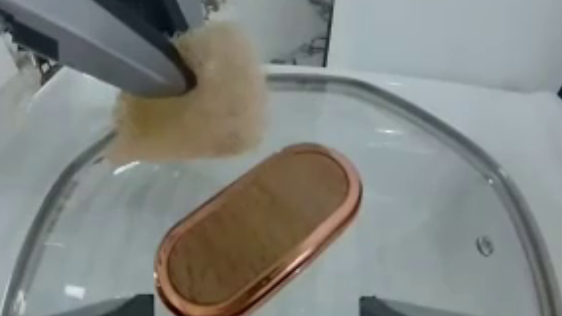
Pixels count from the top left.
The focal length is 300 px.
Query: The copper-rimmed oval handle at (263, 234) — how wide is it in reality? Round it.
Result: 4 centimetres
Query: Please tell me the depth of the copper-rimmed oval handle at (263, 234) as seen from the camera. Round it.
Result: 9 centimetres
